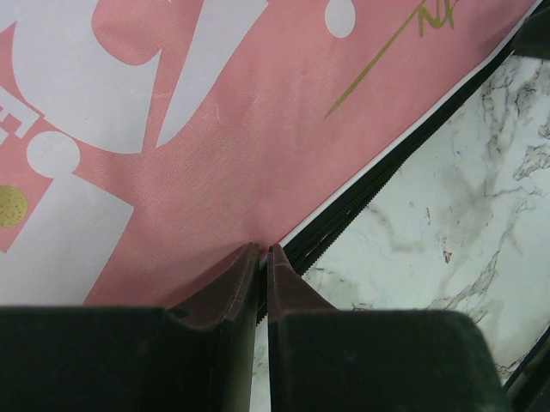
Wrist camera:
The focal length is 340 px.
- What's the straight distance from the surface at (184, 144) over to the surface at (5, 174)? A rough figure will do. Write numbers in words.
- two inches
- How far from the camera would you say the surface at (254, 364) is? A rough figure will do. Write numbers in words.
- six inches
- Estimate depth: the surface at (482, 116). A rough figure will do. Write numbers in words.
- eight inches
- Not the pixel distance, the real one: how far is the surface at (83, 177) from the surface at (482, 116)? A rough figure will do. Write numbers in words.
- nine inches
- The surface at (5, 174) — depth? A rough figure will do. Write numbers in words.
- four inches
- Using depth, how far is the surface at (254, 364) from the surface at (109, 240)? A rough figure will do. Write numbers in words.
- three inches
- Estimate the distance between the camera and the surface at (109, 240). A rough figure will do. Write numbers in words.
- five inches
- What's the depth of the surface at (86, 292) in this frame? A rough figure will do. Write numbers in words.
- five inches
